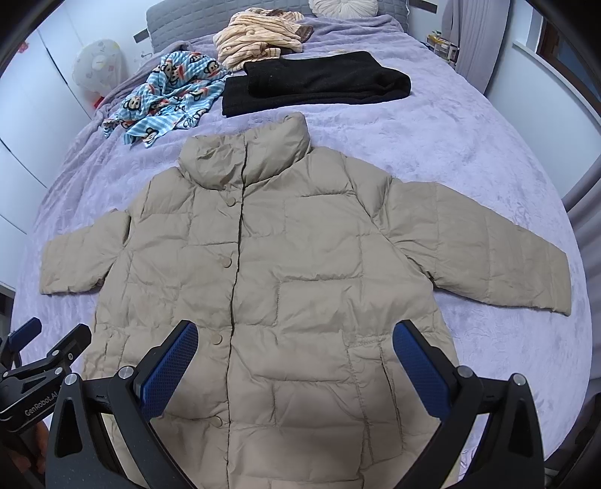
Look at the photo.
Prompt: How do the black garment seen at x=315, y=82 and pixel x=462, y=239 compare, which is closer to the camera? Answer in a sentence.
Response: Comparing how far the black garment seen at x=315, y=82 and pixel x=462, y=239 are from the camera, the nearer is pixel x=462, y=239.

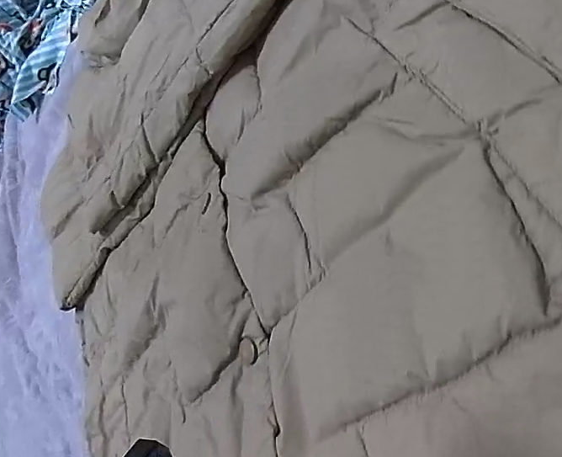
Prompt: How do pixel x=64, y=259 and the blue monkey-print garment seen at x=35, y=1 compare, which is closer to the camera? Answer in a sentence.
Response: Comparing how far pixel x=64, y=259 and the blue monkey-print garment seen at x=35, y=1 are from the camera, the nearer is pixel x=64, y=259.

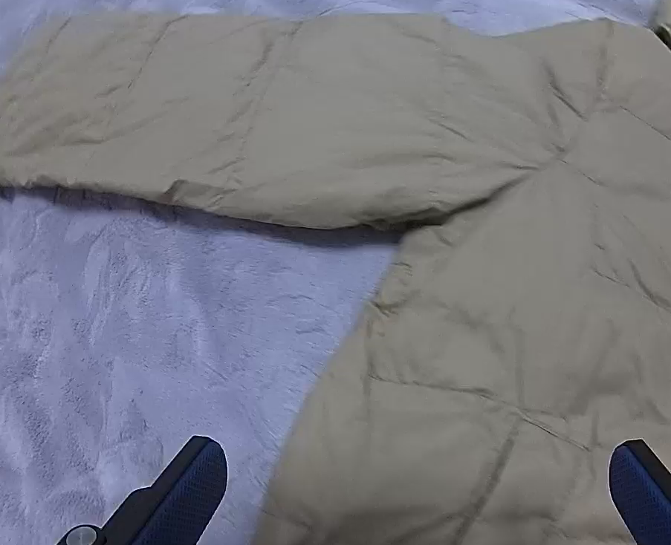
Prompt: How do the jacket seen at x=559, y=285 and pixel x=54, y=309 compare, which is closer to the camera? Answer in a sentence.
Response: Comparing how far the jacket seen at x=559, y=285 and pixel x=54, y=309 are from the camera, the nearer is the jacket seen at x=559, y=285.

